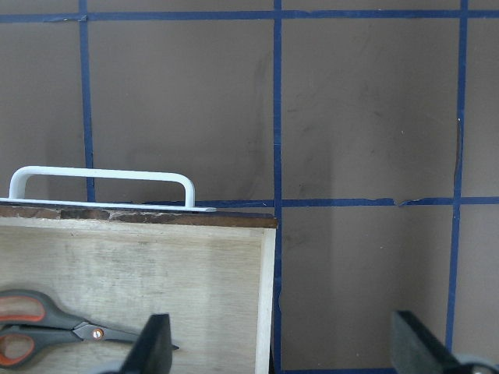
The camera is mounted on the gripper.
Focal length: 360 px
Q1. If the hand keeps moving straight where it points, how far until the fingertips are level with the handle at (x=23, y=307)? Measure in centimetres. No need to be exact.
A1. 18

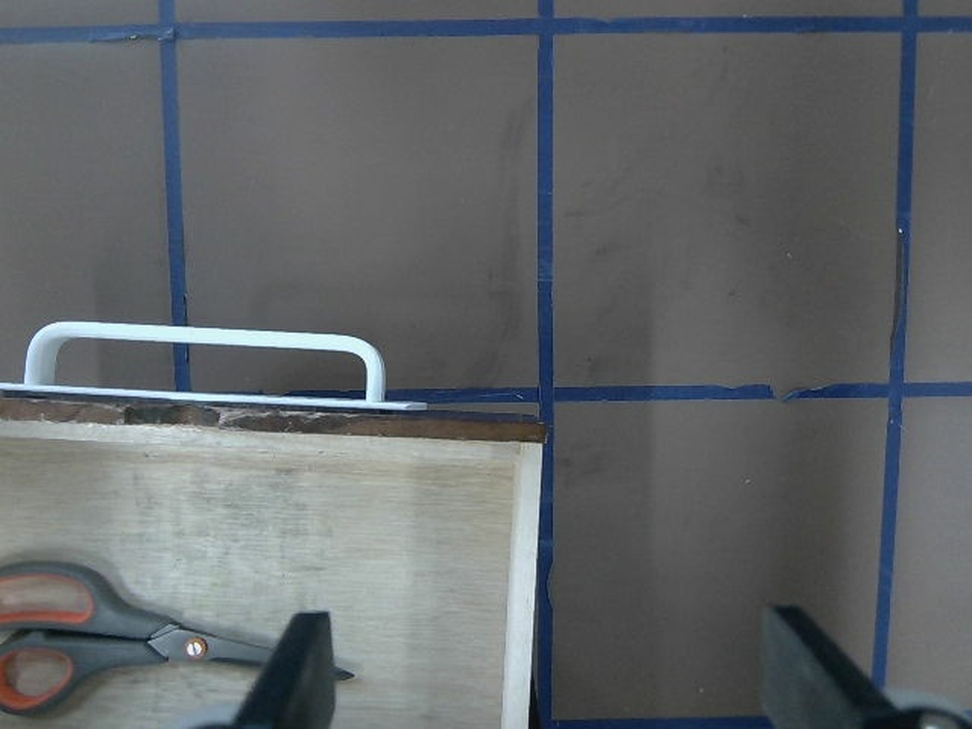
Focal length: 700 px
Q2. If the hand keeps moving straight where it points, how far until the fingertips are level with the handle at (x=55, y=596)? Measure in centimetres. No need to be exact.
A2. 18

